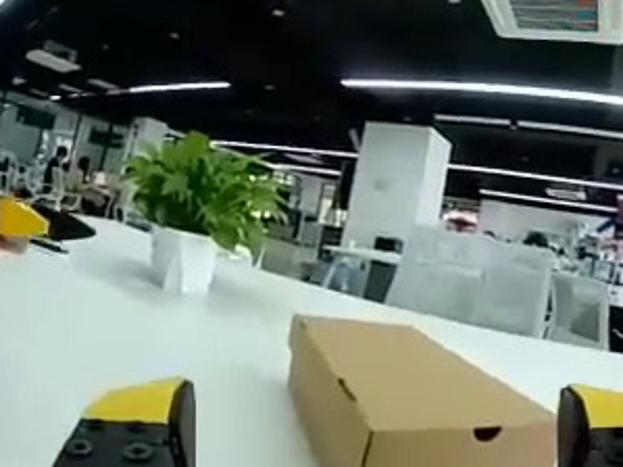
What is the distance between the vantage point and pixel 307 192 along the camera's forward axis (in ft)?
17.294

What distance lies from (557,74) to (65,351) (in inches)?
157.53

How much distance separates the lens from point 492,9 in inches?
92.23

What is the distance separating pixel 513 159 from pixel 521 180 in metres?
0.492

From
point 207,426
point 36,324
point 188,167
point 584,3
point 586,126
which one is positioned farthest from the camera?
point 586,126

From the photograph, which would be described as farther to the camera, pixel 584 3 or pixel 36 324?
pixel 584 3

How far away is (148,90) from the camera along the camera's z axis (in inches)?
200.59

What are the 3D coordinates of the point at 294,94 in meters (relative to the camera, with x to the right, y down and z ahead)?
(-0.217, -1.651, 5.076)

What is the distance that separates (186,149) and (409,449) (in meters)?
0.742

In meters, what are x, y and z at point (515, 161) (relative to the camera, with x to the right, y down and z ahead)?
(2.697, -0.926, 5.312)

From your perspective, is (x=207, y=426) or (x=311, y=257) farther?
(x=311, y=257)

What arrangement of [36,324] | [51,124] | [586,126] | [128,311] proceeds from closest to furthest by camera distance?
[36,324] → [128,311] → [586,126] → [51,124]

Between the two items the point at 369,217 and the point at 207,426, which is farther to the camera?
the point at 369,217

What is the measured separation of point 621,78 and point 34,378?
4.145 m

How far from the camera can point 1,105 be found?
4.597m

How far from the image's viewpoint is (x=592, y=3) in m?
1.889

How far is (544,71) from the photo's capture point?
3280 mm

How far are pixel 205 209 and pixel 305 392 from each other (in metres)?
0.508

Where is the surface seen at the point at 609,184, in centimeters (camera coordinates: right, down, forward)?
(365.4, -53.7, 448.6)

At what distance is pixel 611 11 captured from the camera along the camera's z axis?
188.9 cm

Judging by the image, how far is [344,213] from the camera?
5.146m

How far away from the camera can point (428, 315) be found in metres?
1.159

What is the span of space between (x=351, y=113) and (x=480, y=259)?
13.797 ft
